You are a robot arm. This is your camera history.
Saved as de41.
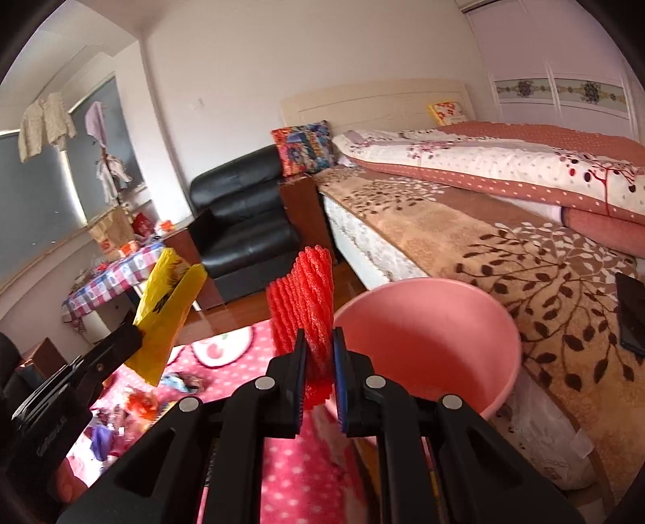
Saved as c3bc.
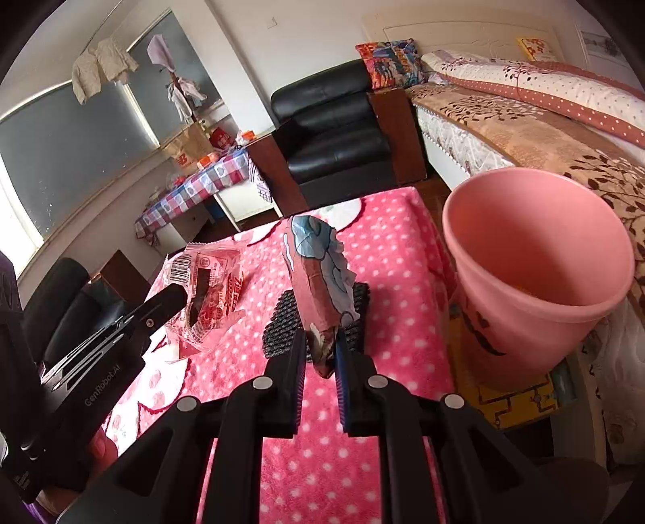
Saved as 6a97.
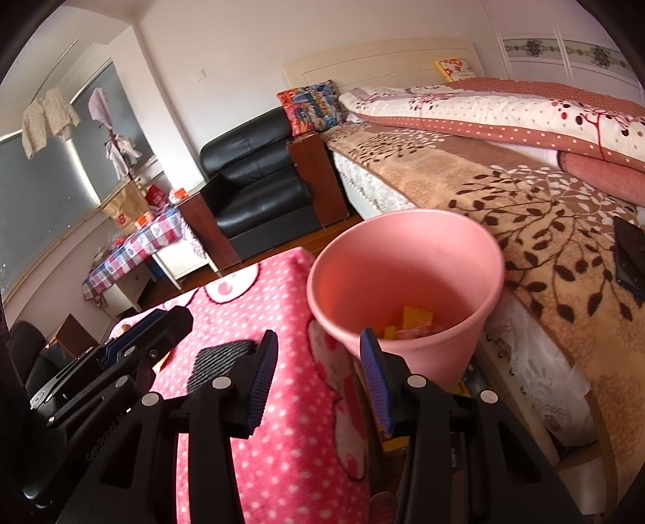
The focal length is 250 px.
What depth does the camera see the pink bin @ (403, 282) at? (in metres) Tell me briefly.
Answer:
The pink bin @ (403, 282) sits 0.4 meters from the camera.
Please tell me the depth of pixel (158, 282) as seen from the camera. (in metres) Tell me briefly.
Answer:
Relative to the camera, pixel (158, 282) sits at a depth of 1.9 meters.
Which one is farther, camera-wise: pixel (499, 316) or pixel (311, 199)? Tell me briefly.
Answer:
Given pixel (499, 316) and pixel (311, 199), the farther one from the lens is pixel (311, 199).
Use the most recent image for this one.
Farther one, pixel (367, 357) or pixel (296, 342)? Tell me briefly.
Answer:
Of pixel (367, 357) and pixel (296, 342), the one sitting further away is pixel (296, 342).
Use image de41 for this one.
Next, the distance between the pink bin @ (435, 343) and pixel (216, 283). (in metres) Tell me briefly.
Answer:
The distance separating the pink bin @ (435, 343) and pixel (216, 283) is roughly 1.3 meters.
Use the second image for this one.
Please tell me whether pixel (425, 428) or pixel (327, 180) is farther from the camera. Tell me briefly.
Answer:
Given pixel (425, 428) and pixel (327, 180), the farther one from the lens is pixel (327, 180).
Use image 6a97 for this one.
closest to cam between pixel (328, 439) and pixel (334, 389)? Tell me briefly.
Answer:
In the comparison between pixel (328, 439) and pixel (334, 389), the closer to the camera is pixel (328, 439).
